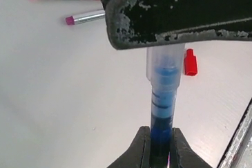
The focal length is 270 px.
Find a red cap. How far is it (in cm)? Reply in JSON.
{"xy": [191, 62], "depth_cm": 34.1}
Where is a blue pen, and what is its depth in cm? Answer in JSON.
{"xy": [161, 141], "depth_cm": 12.2}
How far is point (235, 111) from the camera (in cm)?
35.1
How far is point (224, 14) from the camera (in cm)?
7.5
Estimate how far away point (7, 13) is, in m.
0.297
